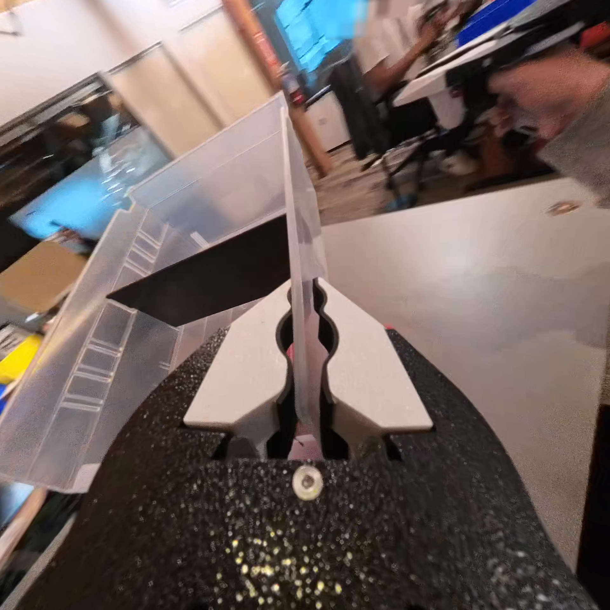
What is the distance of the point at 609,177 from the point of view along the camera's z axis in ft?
0.759

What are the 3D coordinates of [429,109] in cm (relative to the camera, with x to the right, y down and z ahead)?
(79.3, -124.6, 163.1)

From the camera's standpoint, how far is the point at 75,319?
21.1 cm

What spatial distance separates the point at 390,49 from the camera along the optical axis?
156.1 cm

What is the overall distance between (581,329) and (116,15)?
5.100 metres

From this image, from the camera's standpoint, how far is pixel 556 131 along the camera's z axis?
9.67 inches

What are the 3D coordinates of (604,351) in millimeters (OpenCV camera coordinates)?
(299, 47, 256)

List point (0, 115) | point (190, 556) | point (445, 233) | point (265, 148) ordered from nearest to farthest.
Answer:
point (190, 556)
point (265, 148)
point (445, 233)
point (0, 115)

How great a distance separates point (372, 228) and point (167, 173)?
502 mm

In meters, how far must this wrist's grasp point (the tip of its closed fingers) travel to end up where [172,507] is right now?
0.120

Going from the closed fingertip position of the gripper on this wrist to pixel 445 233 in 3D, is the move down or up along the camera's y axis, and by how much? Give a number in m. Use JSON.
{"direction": "up", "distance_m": 0.124}

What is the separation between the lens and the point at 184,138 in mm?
3656

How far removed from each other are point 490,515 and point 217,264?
0.678ft

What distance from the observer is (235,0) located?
8.494ft

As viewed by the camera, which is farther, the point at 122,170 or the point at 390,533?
the point at 122,170

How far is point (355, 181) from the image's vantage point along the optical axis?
9.487 feet

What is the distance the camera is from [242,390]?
0.236 ft

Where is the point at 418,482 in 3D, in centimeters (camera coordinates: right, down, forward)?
(2.2, 3.5, 5.0)

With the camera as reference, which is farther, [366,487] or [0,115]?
[0,115]

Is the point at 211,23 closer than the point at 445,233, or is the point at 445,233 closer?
the point at 445,233

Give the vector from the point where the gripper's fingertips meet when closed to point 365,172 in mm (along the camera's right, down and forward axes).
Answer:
(678, -1470, 2714)

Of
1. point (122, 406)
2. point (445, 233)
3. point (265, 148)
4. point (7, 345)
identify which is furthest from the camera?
point (7, 345)

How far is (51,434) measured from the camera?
0.582 feet

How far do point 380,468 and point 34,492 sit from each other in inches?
24.51

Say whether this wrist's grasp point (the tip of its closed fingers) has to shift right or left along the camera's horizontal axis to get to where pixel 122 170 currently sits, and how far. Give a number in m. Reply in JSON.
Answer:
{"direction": "left", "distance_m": 2.340}

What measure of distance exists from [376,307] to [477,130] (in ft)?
6.798

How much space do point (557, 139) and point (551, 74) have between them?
0.181ft
